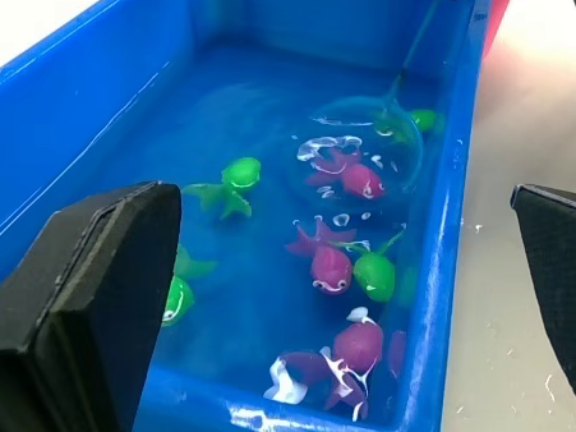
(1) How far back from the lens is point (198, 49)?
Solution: Around 35.3cm
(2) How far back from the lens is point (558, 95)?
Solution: Around 37.0cm
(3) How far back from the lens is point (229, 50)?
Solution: Around 36.0cm
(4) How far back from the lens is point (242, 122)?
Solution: Around 30.1cm
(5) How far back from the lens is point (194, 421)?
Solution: Around 12.0cm
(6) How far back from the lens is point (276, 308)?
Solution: Around 21.1cm
